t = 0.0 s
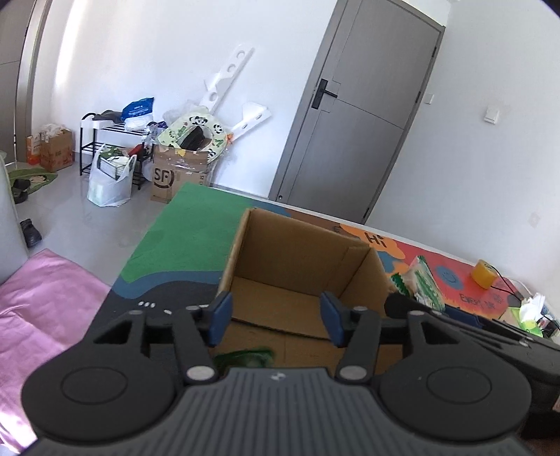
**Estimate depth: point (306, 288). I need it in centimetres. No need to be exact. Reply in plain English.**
32 cm or so.

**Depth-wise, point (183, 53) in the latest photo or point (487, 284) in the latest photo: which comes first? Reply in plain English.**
Looks like point (487, 284) in the latest photo.

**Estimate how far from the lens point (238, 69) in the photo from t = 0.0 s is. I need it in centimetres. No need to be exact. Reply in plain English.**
The camera is 148 cm from point (238, 69) in the photo from t = 0.0 s.

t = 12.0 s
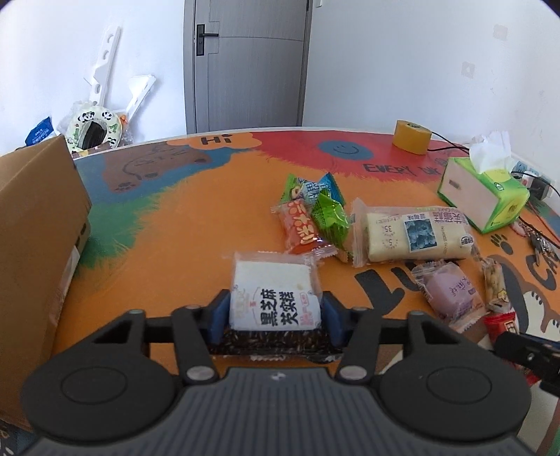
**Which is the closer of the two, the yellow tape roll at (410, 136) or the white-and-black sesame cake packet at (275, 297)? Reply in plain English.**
The closer one is the white-and-black sesame cake packet.

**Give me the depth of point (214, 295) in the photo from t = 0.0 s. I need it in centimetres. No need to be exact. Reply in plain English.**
I'd say 29 cm.

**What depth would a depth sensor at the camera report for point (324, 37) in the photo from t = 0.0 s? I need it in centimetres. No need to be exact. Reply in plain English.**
138 cm, roughly.

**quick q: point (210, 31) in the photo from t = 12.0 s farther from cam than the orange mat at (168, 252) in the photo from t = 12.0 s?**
Yes

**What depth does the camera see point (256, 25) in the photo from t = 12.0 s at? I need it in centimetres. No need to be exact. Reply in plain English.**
132 cm from the camera.

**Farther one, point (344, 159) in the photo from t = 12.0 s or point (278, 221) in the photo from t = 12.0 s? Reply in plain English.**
Point (344, 159) in the photo from t = 12.0 s is further away.

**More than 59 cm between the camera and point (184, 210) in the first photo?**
No

